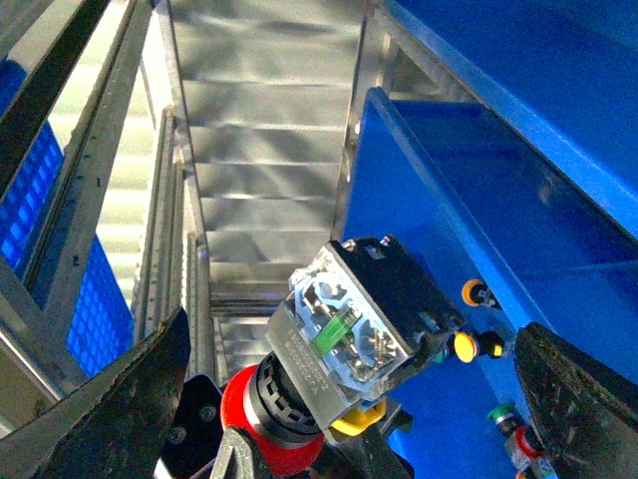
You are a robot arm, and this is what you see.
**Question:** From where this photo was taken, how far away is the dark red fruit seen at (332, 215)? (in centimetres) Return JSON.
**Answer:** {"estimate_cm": null}

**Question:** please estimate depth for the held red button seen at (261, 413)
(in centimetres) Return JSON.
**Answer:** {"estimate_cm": 18.0}

